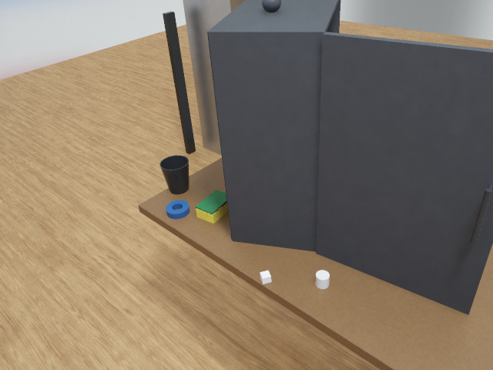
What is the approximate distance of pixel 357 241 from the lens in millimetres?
996

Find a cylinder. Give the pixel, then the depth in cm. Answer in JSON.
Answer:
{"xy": [322, 279], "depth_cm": 98.8}

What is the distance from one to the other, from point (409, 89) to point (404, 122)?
0.214 feet

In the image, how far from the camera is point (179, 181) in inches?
52.58

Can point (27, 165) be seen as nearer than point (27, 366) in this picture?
No

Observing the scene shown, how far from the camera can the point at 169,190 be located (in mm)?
1373

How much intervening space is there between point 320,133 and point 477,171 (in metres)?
0.305

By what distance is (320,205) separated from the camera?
100.7 centimetres

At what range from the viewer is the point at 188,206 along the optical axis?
1281 mm

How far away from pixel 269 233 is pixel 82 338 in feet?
3.690

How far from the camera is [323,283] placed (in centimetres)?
99.2

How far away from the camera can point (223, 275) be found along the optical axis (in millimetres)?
2024

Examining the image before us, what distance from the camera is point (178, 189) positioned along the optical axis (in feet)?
4.445

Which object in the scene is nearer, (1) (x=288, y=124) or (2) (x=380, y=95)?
(2) (x=380, y=95)

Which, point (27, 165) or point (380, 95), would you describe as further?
point (27, 165)

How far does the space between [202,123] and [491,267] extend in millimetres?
2218

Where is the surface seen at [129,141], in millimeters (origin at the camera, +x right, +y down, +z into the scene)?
(-886, -330, 3249)

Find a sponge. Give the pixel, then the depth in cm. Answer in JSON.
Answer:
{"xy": [212, 206], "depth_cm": 123.3}

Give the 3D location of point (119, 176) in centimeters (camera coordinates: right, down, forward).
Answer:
(-84.4, -5.4, 283.1)
